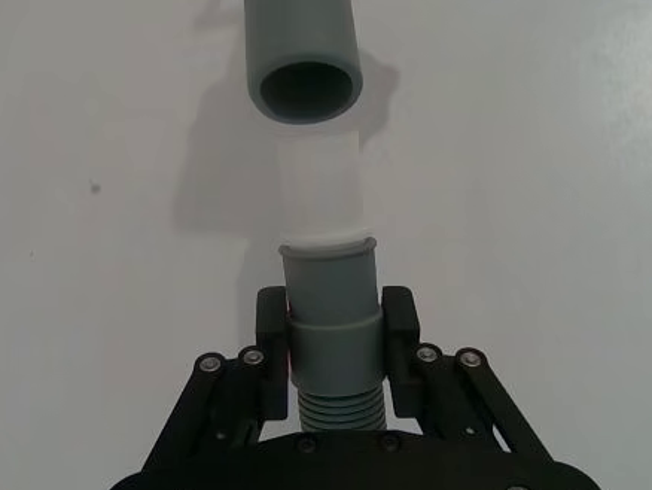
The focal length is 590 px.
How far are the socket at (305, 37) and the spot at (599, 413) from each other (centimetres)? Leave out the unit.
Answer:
18.0
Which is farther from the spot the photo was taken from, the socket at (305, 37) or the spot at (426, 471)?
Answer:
socket at (305, 37)
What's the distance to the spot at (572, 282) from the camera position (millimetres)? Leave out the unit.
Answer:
239
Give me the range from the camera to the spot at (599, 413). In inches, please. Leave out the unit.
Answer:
8.8
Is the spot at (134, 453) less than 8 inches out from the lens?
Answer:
nope
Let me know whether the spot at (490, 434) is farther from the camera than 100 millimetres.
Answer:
yep
